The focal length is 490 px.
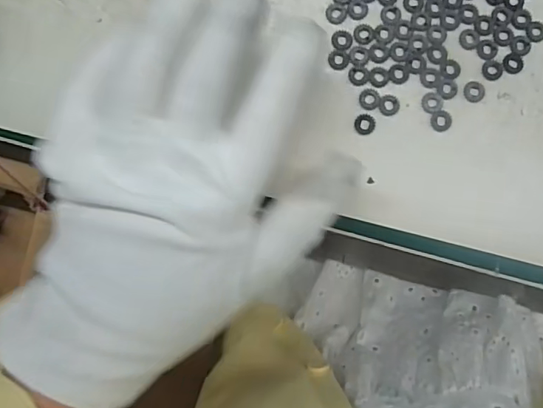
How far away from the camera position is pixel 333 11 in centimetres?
23.7

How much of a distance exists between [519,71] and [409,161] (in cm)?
7.3

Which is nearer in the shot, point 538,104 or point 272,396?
point 538,104

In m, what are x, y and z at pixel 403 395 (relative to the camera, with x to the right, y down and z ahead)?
(0.074, 0.101, 0.276)

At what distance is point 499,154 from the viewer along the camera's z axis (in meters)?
0.233

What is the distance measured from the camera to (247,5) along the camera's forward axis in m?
0.194

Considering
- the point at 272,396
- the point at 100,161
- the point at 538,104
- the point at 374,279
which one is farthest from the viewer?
the point at 374,279

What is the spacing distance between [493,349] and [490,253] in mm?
71

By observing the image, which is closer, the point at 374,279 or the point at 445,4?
the point at 445,4

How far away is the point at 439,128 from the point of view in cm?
23.3

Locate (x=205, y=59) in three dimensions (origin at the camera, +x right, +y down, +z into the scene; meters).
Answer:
(-0.024, -0.057, 0.193)

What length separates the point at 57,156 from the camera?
0.683 feet

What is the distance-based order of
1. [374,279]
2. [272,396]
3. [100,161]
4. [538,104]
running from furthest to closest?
[374,279] → [272,396] → [538,104] → [100,161]

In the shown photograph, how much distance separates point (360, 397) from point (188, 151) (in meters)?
0.164

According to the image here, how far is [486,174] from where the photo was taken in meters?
0.234

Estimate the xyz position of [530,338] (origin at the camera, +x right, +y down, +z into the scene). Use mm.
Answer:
(163, 83, 300)

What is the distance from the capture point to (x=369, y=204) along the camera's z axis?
244 millimetres

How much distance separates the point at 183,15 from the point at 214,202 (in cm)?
7.4

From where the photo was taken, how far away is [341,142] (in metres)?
0.241

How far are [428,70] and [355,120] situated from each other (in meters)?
0.045

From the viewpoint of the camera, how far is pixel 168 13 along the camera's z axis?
7.61 inches

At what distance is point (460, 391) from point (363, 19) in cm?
20.0
